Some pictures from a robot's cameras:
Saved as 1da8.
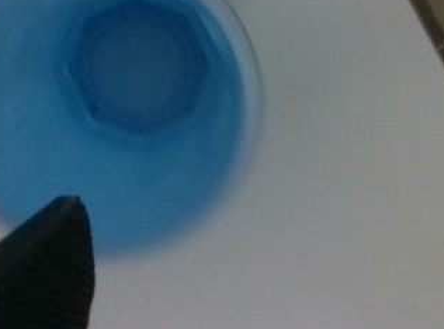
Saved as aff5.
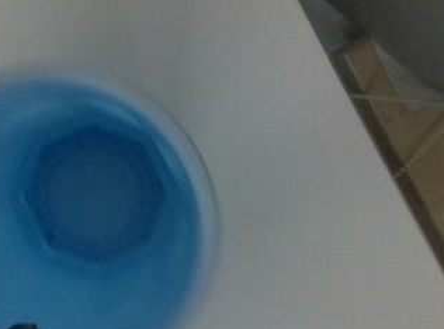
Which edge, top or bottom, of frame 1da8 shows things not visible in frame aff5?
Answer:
bottom
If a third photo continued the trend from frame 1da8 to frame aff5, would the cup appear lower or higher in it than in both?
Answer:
lower
